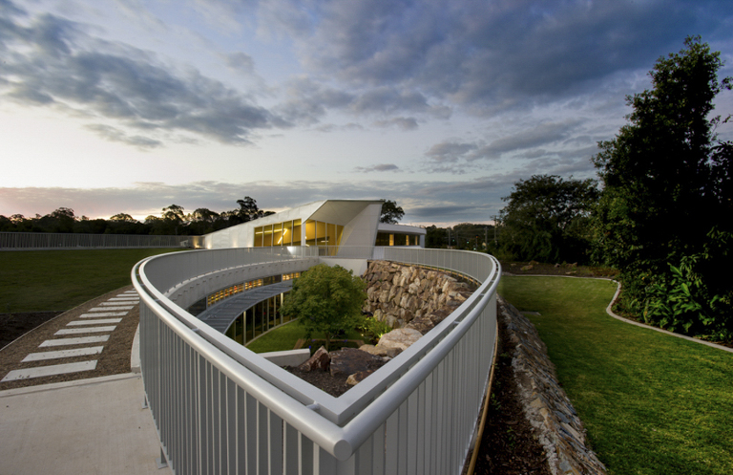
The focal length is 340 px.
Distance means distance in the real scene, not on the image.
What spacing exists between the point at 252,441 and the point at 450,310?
7.65 m

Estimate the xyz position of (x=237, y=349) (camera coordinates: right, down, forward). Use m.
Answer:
(-0.64, 0.55, 1.69)

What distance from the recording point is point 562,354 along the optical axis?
756cm

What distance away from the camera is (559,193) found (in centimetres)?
4100

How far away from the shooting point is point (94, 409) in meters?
4.63

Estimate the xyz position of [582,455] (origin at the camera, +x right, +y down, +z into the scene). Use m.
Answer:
(2.16, 2.17, 3.40)

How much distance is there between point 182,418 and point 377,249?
86.9ft

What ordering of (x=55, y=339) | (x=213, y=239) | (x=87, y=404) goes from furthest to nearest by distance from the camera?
(x=213, y=239) → (x=55, y=339) → (x=87, y=404)

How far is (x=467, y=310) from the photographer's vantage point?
3.15m

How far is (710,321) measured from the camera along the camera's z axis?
8.74 metres

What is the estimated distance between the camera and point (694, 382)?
6027 mm

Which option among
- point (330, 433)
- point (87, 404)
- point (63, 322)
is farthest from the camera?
point (63, 322)

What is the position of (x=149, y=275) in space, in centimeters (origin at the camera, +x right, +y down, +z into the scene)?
(-422, 74, 663)

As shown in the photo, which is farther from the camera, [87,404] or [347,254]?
[347,254]

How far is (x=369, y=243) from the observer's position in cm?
3294

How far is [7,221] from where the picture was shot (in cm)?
4631

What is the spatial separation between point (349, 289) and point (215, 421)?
66.3 feet

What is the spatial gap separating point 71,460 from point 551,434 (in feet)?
16.5

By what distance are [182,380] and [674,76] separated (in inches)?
572

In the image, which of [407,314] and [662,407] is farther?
[407,314]

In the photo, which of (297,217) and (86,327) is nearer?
(86,327)

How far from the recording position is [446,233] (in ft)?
222

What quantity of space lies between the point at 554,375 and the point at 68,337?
10.6 metres
